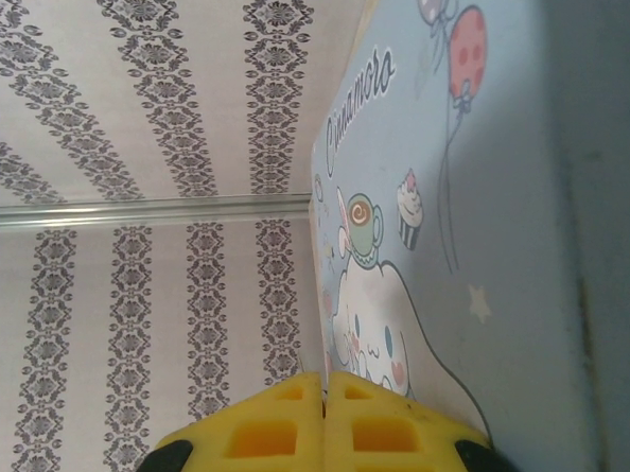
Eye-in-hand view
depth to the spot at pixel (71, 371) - 28.2 inches.
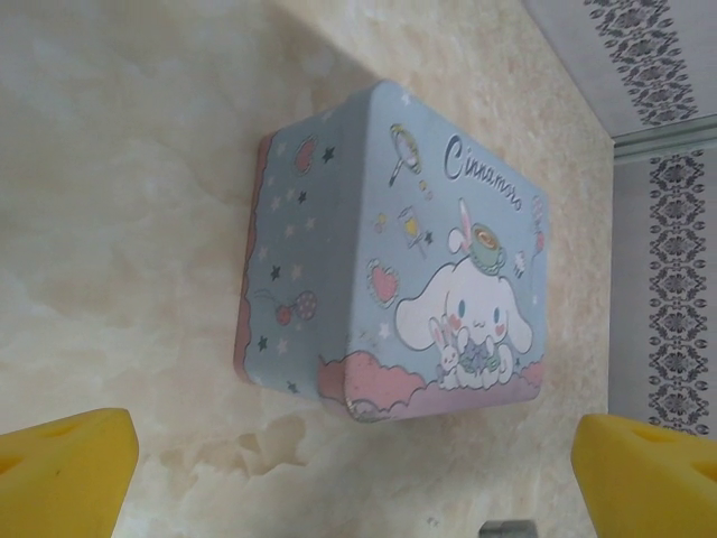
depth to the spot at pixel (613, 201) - 29.6 inches.
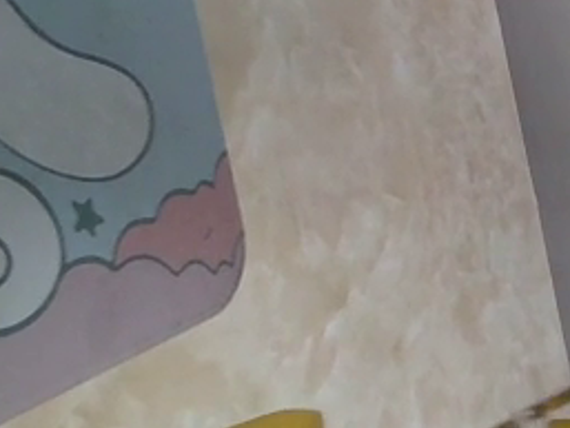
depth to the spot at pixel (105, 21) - 5.6 inches.
